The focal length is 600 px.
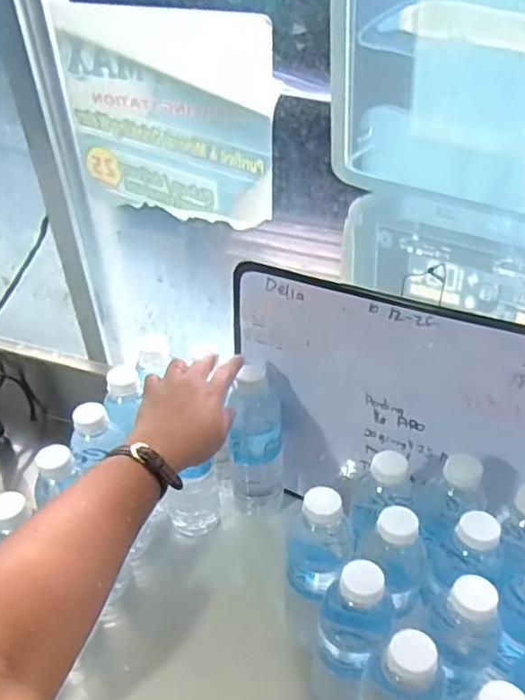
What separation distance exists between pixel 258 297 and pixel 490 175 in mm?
236

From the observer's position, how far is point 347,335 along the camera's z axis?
587mm

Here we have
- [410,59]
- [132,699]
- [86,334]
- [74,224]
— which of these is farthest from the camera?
[86,334]

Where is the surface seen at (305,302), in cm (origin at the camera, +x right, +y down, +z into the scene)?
(4.1, -4.1, 59.6)

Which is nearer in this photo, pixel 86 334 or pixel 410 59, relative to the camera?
pixel 410 59

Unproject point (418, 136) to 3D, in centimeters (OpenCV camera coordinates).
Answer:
(12.0, -15.9, 49.8)

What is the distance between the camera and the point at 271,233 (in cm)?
59.5

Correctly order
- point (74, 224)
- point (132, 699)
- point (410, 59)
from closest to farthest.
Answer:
point (410, 59) → point (132, 699) → point (74, 224)

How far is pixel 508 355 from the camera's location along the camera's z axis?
0.526 metres

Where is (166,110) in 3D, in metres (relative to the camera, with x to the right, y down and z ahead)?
(-0.084, -0.204, 0.569)

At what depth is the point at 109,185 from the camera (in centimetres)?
63.0

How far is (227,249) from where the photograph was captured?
62.0 cm

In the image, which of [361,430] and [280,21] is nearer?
[280,21]

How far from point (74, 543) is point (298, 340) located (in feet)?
1.095

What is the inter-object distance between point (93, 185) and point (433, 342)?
0.375 m

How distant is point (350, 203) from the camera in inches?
21.51

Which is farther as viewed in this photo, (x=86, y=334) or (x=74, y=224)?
(x=86, y=334)

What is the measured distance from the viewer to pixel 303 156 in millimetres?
536

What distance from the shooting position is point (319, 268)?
59.0 centimetres

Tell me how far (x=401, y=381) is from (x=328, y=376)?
0.078 metres

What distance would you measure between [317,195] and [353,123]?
0.065 meters

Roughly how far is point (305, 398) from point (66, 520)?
346 mm

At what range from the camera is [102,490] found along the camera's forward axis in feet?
1.309
